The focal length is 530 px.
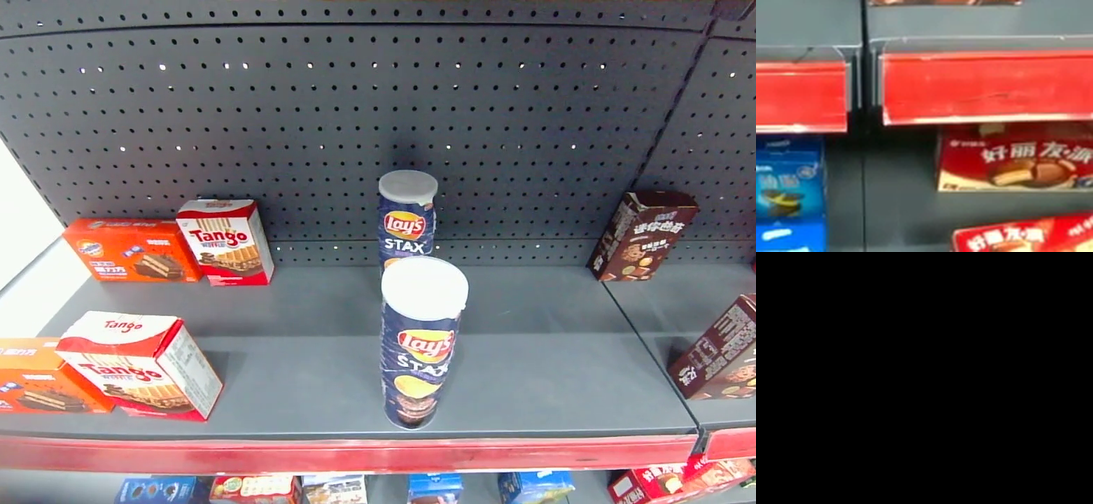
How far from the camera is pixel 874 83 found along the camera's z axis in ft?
0.970

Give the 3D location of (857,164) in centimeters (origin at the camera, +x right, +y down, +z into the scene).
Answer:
(-9.9, 5.8, 77.9)

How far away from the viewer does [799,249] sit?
1.783 ft

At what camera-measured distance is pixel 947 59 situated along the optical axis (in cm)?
28.9

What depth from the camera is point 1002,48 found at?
0.301 meters

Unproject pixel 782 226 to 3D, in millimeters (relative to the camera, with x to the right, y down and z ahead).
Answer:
(-151, 108, 553)

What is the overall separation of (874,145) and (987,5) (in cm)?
50.6

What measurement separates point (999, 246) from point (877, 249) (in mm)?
188

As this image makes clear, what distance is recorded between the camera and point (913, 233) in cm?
71.5

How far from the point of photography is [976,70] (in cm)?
29.4

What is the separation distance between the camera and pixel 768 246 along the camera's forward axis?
1.776 ft

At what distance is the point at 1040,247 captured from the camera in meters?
0.582

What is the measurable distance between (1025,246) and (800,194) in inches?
10.79

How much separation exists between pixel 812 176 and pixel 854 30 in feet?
1.169

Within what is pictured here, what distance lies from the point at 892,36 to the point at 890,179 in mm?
488

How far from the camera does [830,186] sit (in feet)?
2.466

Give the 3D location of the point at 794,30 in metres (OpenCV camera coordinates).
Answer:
(-0.075, -0.055, 0.300)

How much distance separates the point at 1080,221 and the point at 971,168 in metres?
0.172
